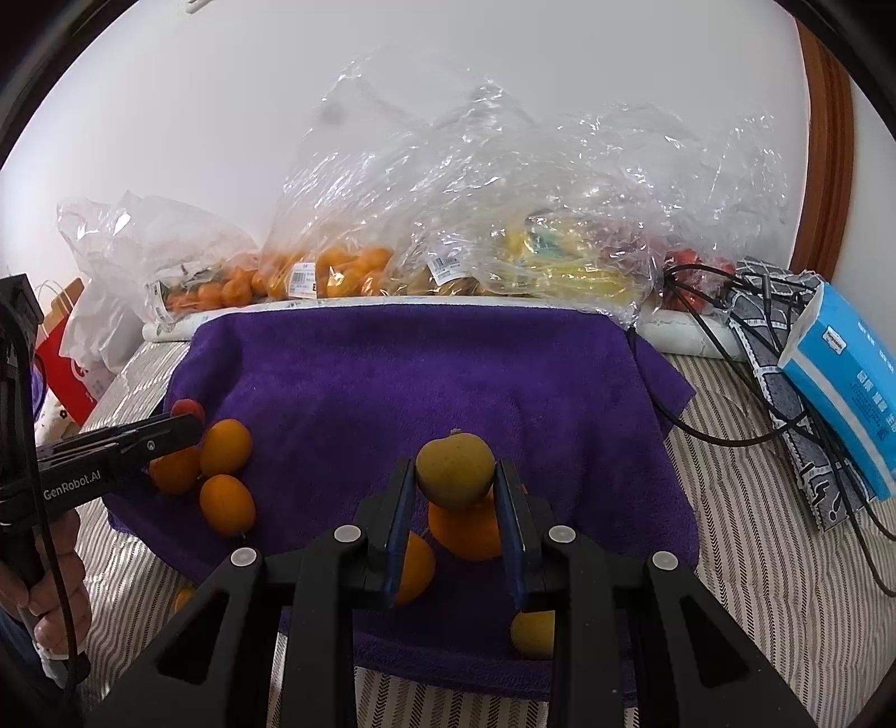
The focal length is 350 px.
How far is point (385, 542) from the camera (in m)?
0.074
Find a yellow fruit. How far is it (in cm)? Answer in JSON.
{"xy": [225, 451], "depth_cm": 17.3}
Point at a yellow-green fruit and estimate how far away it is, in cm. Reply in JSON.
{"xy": [455, 466], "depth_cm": 10.9}
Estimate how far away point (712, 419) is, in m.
0.182
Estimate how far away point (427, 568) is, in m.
0.122
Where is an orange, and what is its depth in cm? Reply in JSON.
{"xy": [225, 502], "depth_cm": 14.3}
